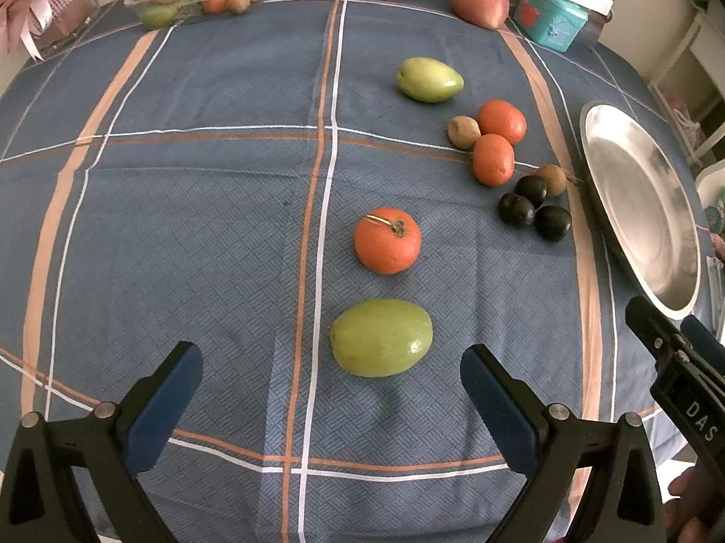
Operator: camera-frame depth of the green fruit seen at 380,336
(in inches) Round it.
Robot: It's about 5 in away.
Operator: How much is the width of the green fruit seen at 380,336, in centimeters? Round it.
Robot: The green fruit seen at 380,336: about 5 cm.
